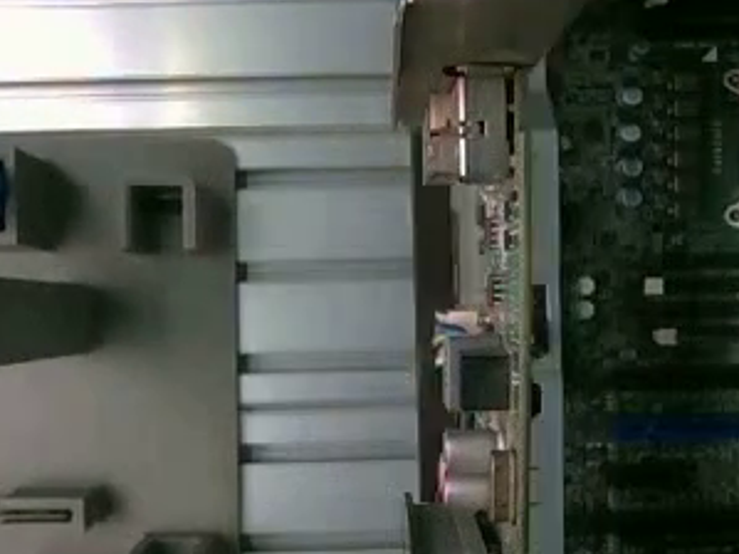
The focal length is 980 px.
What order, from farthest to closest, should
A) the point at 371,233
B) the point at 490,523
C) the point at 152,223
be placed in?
1. the point at 371,233
2. the point at 152,223
3. the point at 490,523

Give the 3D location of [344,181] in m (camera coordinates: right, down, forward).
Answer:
(-0.010, -0.040, 0.424)

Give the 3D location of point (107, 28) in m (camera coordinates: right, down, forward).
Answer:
(-0.112, -0.105, 0.429)

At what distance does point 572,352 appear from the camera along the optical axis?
0.406 m

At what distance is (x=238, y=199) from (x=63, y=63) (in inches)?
3.73

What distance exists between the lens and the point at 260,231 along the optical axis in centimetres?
42.6

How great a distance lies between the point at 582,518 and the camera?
0.405 m

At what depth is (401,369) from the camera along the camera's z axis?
0.422m

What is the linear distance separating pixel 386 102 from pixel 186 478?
0.184 metres

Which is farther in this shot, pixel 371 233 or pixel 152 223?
pixel 371 233

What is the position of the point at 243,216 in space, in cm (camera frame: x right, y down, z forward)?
(-5.4, -2.5, 42.6)

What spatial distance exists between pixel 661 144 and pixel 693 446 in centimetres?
12.8

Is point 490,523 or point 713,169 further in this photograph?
point 713,169

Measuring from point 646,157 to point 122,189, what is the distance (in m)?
0.221

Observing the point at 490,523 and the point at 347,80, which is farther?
the point at 347,80

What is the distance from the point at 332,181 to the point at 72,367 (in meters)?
0.137

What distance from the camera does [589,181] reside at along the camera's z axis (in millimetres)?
407

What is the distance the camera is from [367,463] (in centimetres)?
42.2

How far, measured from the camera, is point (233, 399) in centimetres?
42.1

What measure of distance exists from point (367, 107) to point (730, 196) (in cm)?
15.8

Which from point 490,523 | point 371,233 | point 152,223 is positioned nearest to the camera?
point 490,523

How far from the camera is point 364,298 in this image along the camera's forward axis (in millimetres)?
423

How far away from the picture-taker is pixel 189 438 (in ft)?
1.379
